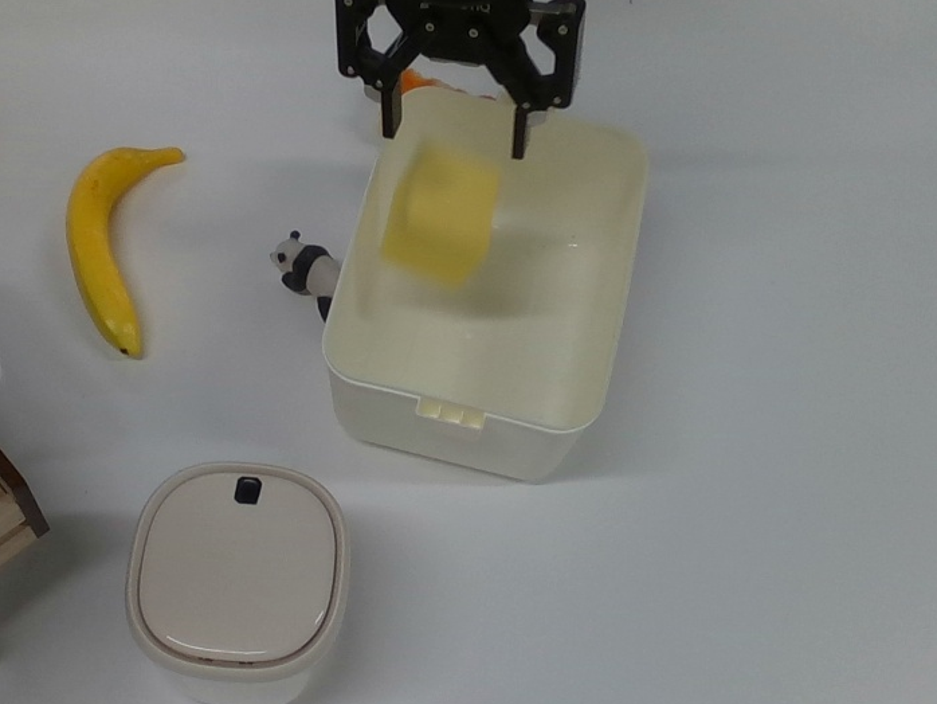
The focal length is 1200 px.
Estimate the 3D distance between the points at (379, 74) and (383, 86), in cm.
0.9
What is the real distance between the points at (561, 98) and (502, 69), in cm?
4.0
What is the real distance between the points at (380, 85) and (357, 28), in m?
0.04
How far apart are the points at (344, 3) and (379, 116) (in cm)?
8.5
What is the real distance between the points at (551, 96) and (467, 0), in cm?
8.7
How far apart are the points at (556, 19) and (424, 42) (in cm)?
7.6
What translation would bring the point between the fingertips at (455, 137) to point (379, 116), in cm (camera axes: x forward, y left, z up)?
-0.4, 4.9, 1.3
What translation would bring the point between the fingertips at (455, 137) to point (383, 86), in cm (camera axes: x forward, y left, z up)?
-2.8, 4.6, 2.5
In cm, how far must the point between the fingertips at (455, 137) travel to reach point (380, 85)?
6.3
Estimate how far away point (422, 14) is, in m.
0.68
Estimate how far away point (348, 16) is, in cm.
69.9
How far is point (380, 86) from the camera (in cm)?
73.2
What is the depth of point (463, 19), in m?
0.68
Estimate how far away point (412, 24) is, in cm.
69.2
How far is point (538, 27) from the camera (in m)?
0.68
